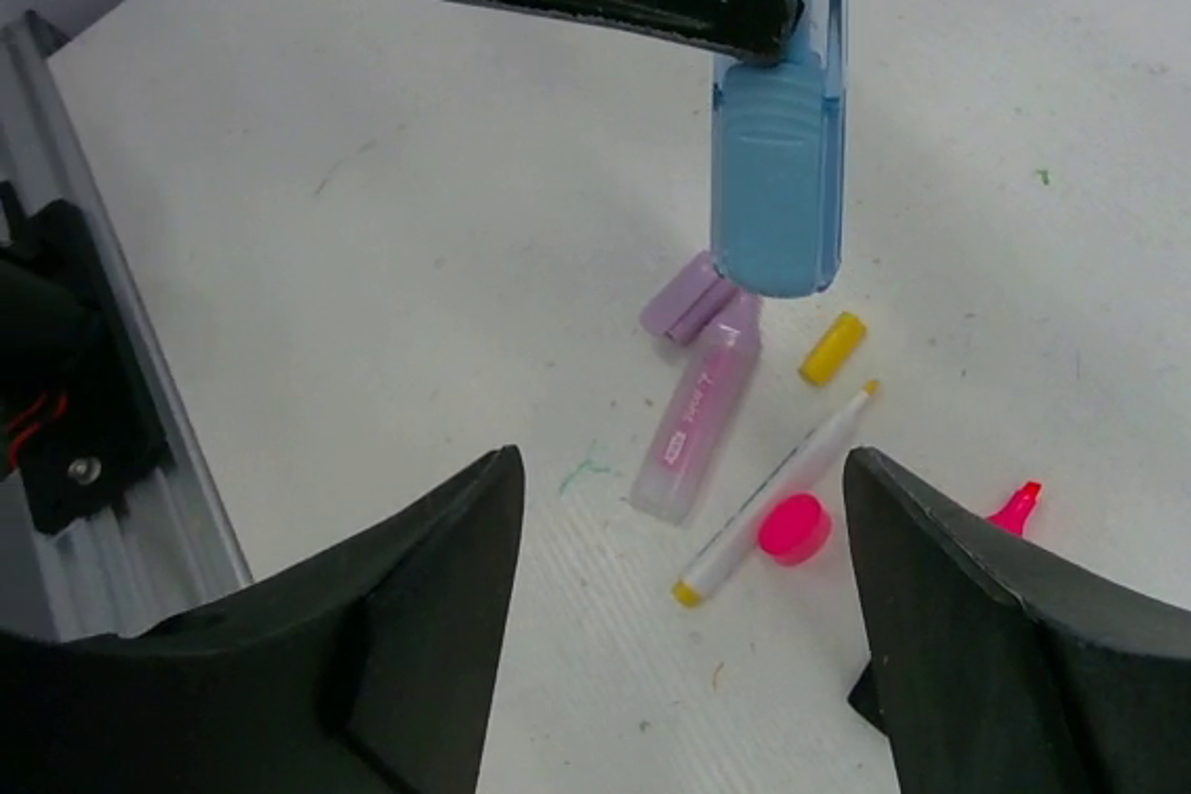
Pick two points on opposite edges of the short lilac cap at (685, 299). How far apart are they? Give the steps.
Real size ≈ 2.4 cm
Endpoints: (668, 282), (708, 322)
Size in the image = √((708 - 668)² + (322 - 282)²) = 57 px
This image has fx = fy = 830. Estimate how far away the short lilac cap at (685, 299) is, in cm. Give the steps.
Depth = focal length × real size / size in the image = 830 × 2.4 / 57 = 34.9 cm
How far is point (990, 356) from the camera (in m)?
0.316
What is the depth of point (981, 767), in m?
0.079
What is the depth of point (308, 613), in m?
0.074
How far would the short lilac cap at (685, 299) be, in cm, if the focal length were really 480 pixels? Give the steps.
Depth = focal length × real size / size in the image = 480 × 2.4 / 57 = 20.2 cm
